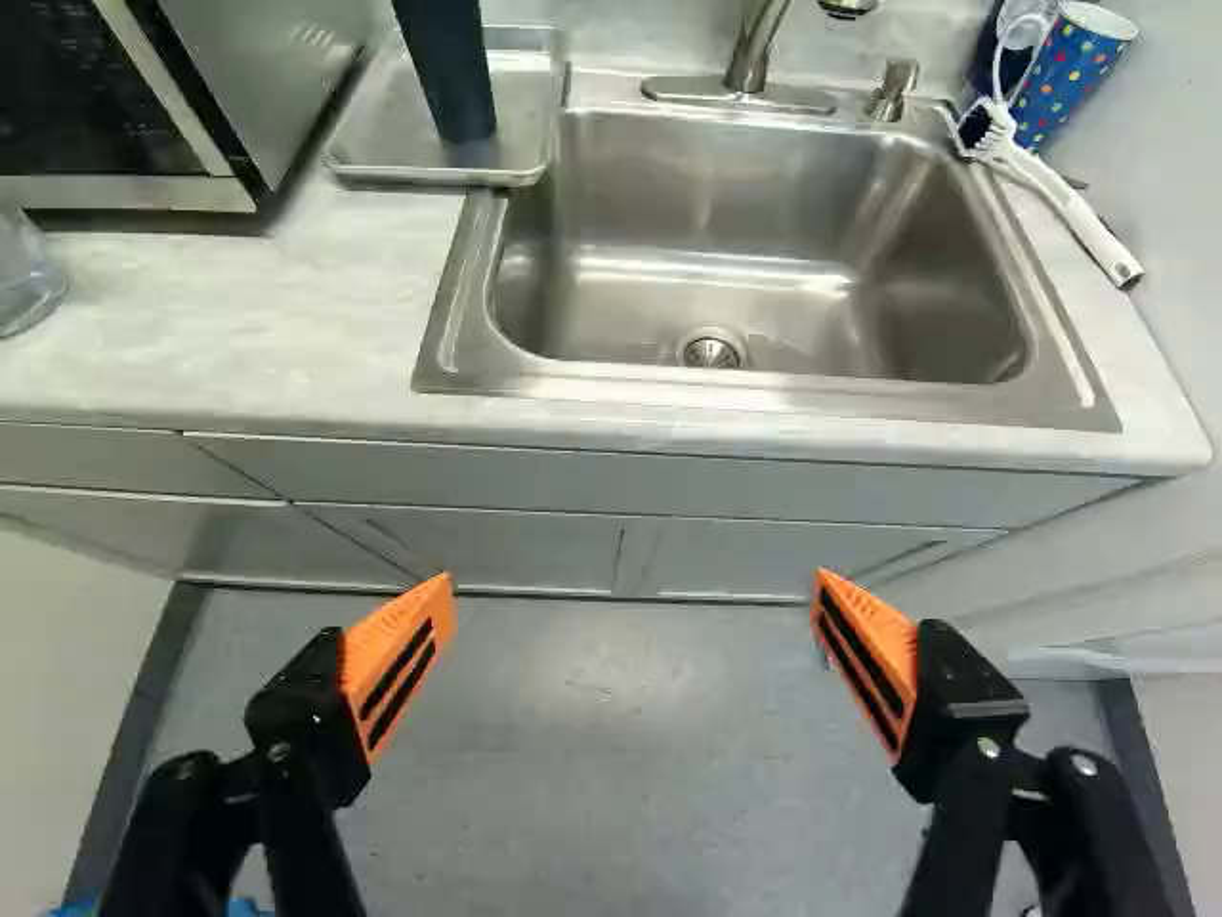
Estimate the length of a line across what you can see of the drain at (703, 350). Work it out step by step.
Actual size ≈ 8.7 cm
Opposite edges: (682, 350), (739, 350)
Apparent size = 739 - 682 = 57 px
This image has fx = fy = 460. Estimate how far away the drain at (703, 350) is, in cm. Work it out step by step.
Distance from the camera = focal length × actual size / apparent size = 460 × 8.7 / 57 = 70.2 cm
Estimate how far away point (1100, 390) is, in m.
0.417
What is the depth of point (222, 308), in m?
0.403
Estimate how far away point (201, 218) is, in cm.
44.7
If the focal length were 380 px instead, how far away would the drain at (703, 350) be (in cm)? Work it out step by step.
Distance from the camera = focal length × actual size / apparent size = 380 × 8.7 / 57 = 58.0 cm
